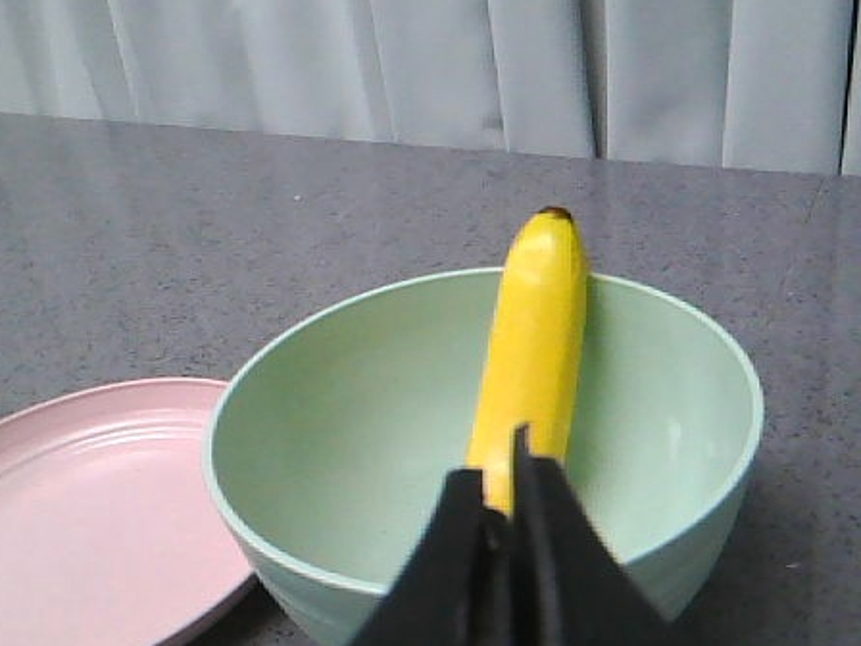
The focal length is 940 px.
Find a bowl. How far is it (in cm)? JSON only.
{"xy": [337, 433], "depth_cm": 40.9}
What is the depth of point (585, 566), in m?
0.088
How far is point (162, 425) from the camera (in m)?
0.494
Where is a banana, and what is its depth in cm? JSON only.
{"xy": [529, 381], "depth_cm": 37.9}
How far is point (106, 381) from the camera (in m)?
0.563
